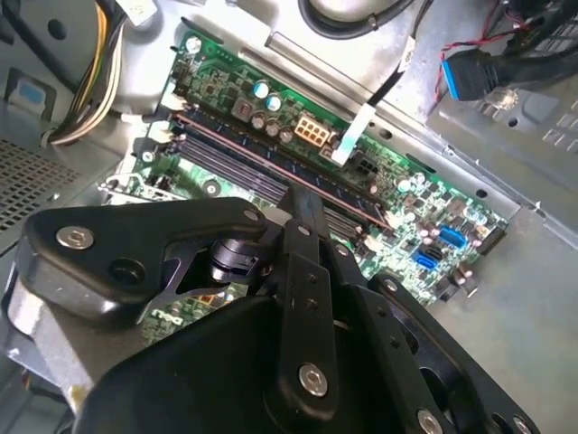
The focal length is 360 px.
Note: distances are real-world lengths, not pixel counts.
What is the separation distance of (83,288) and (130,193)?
162 millimetres

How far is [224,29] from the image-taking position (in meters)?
0.20

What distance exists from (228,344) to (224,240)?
4.0 cm

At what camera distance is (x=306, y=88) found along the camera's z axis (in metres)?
0.21

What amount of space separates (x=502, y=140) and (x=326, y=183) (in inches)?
3.63

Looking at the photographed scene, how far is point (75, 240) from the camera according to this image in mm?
70

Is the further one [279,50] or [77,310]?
[279,50]

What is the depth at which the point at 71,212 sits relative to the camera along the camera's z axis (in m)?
0.07

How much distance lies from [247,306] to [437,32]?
0.20 meters

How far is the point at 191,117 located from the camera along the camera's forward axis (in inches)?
7.43

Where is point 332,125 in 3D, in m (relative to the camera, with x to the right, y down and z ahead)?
(0.027, -0.055, 0.216)

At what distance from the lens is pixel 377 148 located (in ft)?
0.73

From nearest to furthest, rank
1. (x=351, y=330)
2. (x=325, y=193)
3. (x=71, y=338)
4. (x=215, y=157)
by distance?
(x=71, y=338), (x=351, y=330), (x=325, y=193), (x=215, y=157)

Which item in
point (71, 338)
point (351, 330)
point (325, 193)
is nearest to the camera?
point (71, 338)

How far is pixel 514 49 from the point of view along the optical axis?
6.37 inches

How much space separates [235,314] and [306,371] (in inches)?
0.90

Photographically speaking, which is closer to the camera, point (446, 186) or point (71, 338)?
point (71, 338)

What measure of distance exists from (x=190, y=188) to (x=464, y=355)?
7.37 inches

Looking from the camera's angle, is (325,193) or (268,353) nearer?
(268,353)

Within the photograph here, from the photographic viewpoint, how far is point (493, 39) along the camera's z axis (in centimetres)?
16.1

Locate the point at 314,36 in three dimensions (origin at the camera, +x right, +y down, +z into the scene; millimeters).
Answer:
(15, -105, 207)

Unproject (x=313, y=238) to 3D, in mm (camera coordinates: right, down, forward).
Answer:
(9, 7, 121)

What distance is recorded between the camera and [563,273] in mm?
209
